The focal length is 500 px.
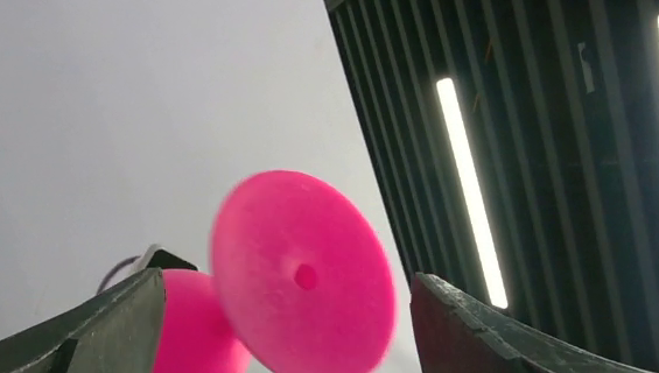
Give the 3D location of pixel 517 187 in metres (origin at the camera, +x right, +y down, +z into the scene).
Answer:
(0.834, 0.006, 2.314)

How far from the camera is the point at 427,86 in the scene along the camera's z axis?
2.63 m

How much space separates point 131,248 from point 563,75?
5.571 ft

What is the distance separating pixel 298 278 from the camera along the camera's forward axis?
16.8 centimetres

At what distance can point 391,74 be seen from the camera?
288.1 centimetres

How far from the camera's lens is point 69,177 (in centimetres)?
73.9

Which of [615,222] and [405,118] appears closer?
[615,222]

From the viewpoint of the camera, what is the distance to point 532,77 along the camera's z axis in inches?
77.56

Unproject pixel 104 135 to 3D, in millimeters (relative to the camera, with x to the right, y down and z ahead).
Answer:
(-349, -78, 761)

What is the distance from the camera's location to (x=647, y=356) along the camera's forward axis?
2.00 metres

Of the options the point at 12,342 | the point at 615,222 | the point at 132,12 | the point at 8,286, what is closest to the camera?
the point at 12,342

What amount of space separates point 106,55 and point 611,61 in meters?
1.57

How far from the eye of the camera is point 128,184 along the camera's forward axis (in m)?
0.78

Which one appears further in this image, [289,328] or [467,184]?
[467,184]

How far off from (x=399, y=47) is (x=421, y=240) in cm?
118.8

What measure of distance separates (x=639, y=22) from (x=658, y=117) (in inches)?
12.21

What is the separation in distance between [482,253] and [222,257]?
2.63 meters

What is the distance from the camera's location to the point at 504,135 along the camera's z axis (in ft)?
7.53

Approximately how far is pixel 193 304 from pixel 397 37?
265.4 cm

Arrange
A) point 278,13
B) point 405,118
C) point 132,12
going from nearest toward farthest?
1. point 132,12
2. point 278,13
3. point 405,118

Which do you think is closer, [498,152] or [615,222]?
[615,222]

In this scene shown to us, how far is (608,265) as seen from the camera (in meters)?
1.96

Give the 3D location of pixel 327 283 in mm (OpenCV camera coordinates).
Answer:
(-1, 34, 172)
